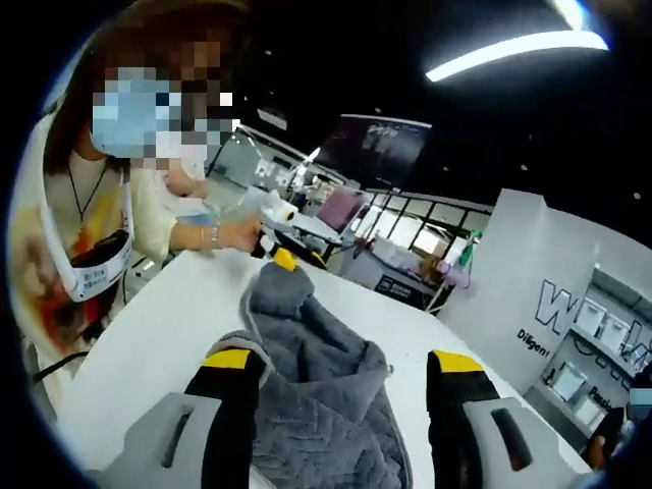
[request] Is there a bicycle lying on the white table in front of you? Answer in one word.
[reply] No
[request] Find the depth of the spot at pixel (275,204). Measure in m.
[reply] It's 0.44 m away.
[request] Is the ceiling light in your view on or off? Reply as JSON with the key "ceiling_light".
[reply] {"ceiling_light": "on"}
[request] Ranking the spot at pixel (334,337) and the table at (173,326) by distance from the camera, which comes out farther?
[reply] That would be the spot at pixel (334,337).
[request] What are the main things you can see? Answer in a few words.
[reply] Grey cloth, white table, gripper jaws, a person, ceiling light, shelves.
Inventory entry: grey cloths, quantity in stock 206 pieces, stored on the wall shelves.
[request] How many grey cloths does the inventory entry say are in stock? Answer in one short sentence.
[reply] The entry lists 206 pieces in stock.
